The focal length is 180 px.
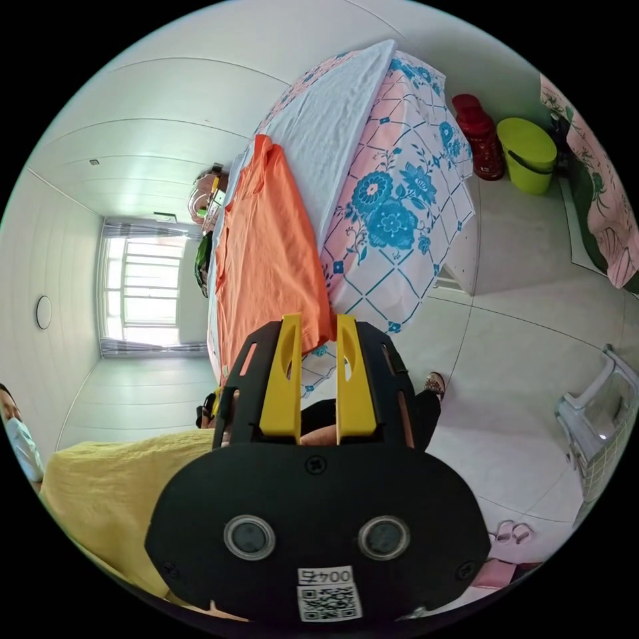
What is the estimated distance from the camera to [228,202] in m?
0.71

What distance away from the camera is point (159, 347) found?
260.4 cm

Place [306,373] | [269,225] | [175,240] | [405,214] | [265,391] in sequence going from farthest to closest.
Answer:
[175,240] → [269,225] → [306,373] → [405,214] → [265,391]

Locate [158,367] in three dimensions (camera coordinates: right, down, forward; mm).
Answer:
(-2738, 733, 2387)

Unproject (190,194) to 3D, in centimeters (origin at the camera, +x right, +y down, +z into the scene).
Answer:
(-135.2, -134.5, 135.6)

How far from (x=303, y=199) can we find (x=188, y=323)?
3628mm

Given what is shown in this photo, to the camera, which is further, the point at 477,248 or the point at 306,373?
the point at 477,248

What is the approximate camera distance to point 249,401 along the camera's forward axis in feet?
0.22

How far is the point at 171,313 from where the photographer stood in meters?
2.68

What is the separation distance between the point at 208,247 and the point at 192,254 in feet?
5.95

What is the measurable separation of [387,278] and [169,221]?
11.640ft

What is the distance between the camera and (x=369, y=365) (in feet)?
0.27

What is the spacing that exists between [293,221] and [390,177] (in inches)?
4.75

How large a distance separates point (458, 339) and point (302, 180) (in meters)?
0.78

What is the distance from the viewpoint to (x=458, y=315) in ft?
2.11

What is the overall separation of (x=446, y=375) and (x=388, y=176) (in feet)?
2.67

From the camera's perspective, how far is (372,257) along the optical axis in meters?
0.14

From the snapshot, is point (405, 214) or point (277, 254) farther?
point (277, 254)

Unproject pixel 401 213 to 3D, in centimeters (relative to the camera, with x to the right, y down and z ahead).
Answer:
(6.1, -8.4, 11.9)

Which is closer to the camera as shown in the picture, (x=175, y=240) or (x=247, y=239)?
(x=247, y=239)

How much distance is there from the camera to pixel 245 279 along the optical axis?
1.143 ft

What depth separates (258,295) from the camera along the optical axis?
0.967ft

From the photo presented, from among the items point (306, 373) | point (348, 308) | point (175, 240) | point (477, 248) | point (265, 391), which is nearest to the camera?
point (265, 391)
